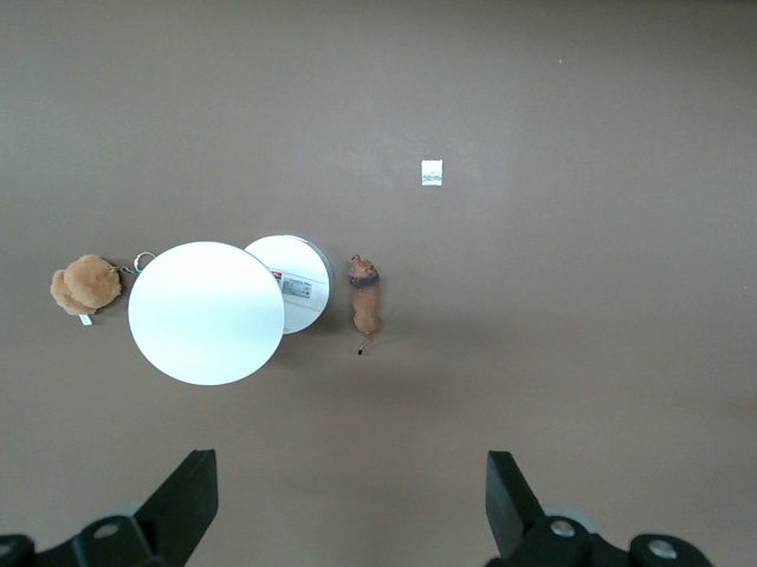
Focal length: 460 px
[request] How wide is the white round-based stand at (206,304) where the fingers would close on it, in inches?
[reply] 4.6 in.
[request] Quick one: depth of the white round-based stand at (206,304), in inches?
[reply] 14.1 in.
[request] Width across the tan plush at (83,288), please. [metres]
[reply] 0.081 m.
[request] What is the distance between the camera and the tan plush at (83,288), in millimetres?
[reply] 545 mm.
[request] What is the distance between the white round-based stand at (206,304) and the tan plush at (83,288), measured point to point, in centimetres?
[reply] 29.0 cm.
